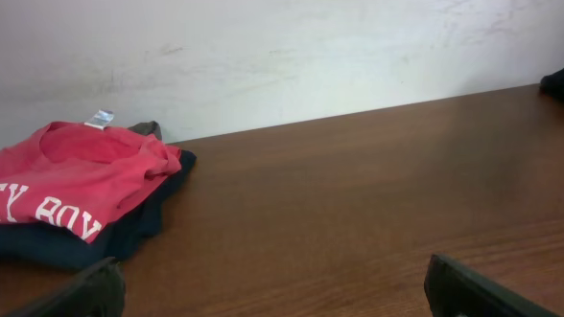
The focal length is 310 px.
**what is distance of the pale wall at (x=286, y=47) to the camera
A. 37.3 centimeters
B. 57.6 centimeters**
B. 57.6 centimeters

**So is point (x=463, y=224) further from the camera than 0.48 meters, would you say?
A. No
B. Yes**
A. No

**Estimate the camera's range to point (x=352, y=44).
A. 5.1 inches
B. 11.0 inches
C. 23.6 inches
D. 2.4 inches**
C. 23.6 inches

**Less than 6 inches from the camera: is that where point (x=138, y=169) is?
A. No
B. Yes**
A. No

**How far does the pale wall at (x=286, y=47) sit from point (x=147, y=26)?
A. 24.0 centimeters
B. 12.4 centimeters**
A. 24.0 centimeters

